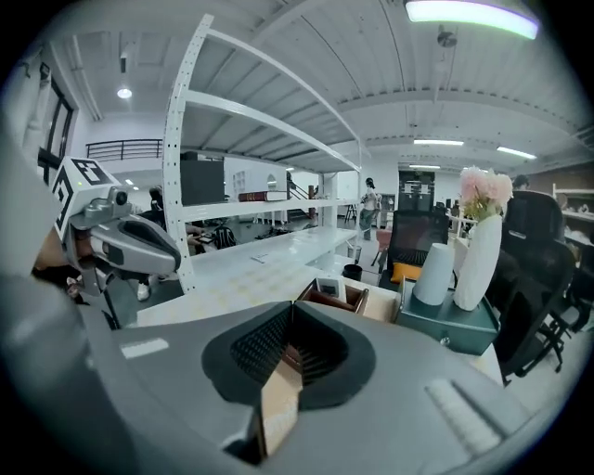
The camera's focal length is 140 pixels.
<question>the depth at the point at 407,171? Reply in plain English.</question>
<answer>The image puts the point at 407,171 at a depth of 417cm.</answer>
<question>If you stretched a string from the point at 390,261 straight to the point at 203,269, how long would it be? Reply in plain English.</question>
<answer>Between the point at 390,261 and the point at 203,269, the distance is 135cm.</answer>
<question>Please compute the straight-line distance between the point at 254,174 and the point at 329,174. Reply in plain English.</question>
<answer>Between the point at 254,174 and the point at 329,174, the distance is 294cm.</answer>
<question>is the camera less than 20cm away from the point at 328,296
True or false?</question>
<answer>false</answer>
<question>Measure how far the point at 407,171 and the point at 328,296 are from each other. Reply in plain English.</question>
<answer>As the crow flies, the point at 407,171 to the point at 328,296 is 622cm.</answer>
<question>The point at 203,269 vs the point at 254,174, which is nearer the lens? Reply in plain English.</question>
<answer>Measured from the camera, the closer of the point at 203,269 and the point at 254,174 is the point at 203,269.</answer>
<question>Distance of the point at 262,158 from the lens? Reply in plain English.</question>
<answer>The depth of the point at 262,158 is 122cm.</answer>
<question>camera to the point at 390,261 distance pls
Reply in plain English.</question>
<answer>The scene depth at the point at 390,261 is 102cm.</answer>
